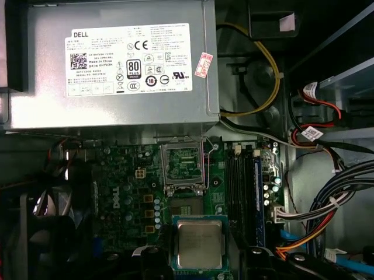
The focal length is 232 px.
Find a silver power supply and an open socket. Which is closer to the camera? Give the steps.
Silver power supply: at (111, 64), depth ~ 14.2 cm
Open socket: at (182, 165), depth ~ 28.3 cm
Depths: 14.2 < 28.3
Closer to the camera: silver power supply
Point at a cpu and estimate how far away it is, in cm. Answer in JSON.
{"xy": [199, 243], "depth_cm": 15.3}
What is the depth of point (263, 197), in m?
0.249
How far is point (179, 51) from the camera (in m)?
0.142
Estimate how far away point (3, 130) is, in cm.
14.3
